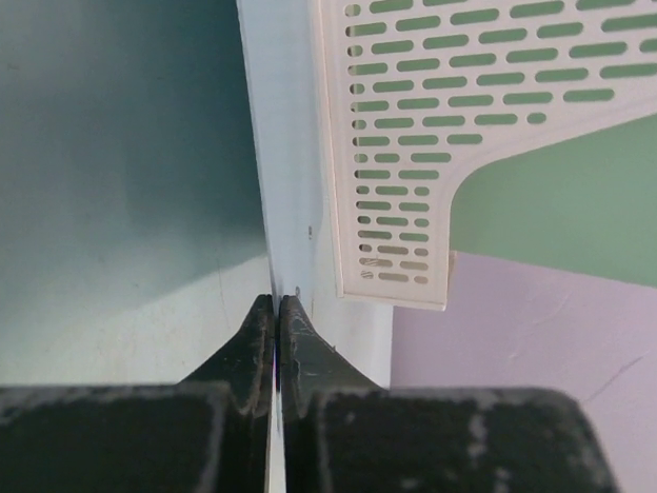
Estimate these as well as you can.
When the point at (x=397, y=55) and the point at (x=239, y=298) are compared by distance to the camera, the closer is the point at (x=239, y=298).
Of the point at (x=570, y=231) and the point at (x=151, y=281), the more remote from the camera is the point at (x=570, y=231).
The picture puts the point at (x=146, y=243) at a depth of 16.2 centimeters.
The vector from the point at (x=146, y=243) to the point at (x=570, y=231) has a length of 27.8 centimeters.
